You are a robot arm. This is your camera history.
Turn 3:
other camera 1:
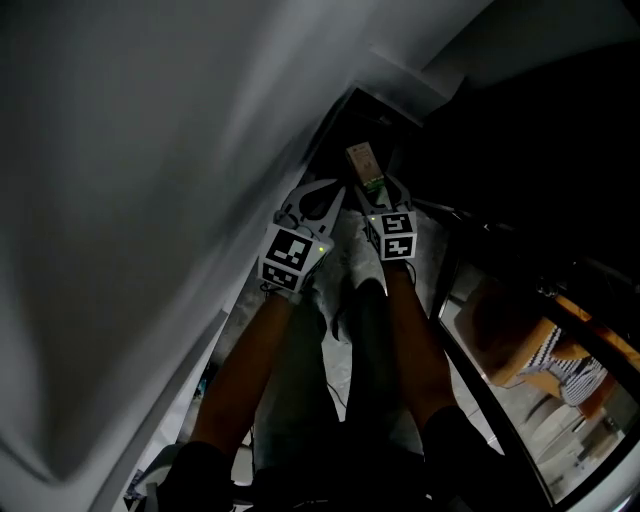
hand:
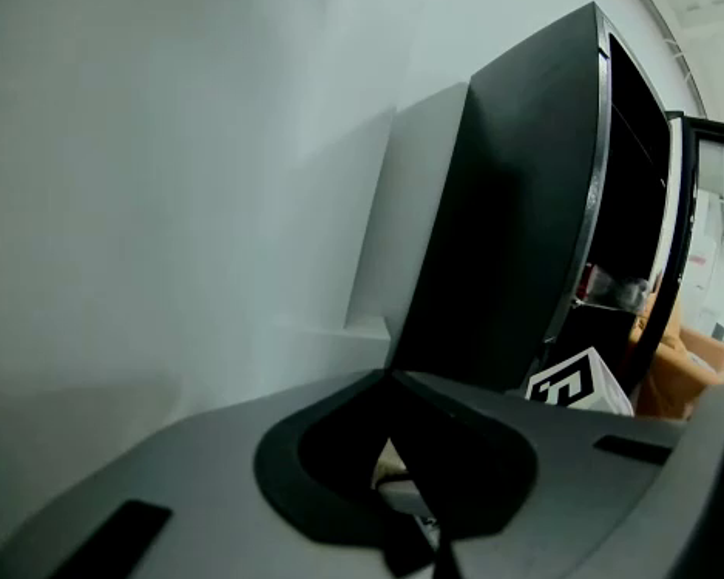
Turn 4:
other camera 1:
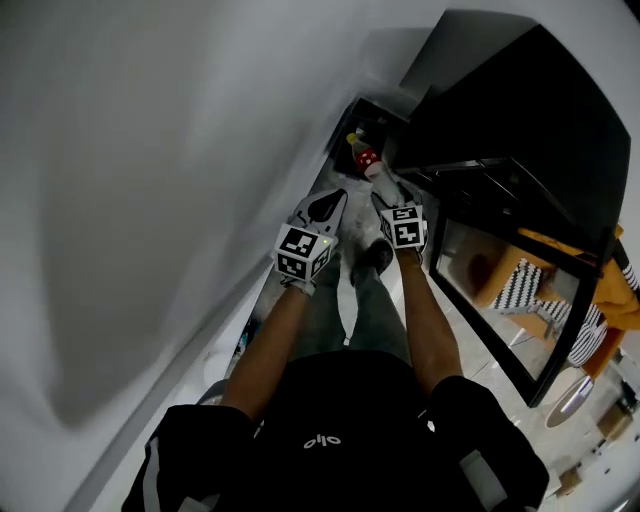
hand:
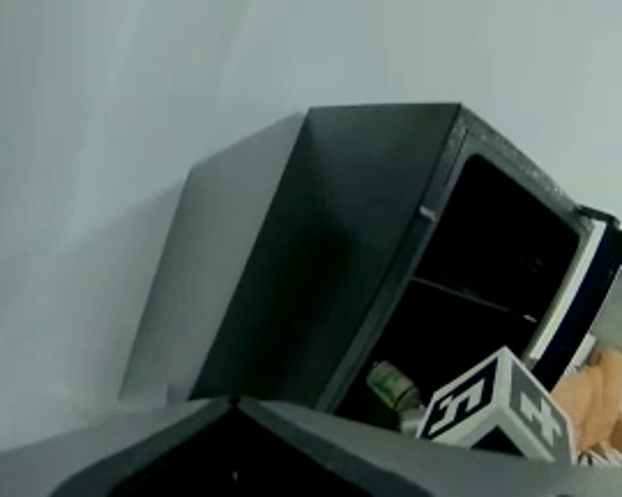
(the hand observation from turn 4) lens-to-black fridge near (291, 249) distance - 0.536 m
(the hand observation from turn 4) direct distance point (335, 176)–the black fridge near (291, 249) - 0.132 m
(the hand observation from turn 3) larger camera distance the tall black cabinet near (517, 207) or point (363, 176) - point (363, 176)
